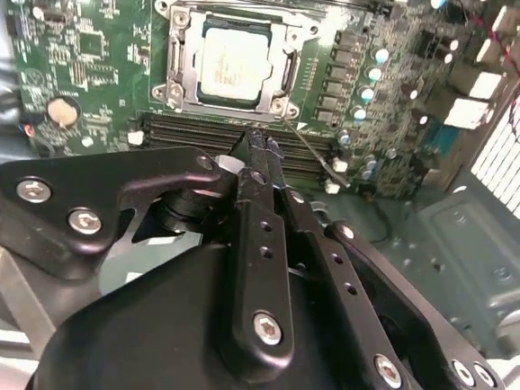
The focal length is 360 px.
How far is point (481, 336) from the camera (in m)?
0.171
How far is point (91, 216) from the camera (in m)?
0.071
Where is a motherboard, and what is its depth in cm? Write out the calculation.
Pixel: (140, 53)
Opposite edges: (20, 78), (505, 78)
Apparent span = 505 − 20 = 485 px
True span ≈ 30.6 cm
Distance = focal length × true span / apparent span = 360 × 30.6 / 485 = 22.7 cm
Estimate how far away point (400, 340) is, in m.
0.092
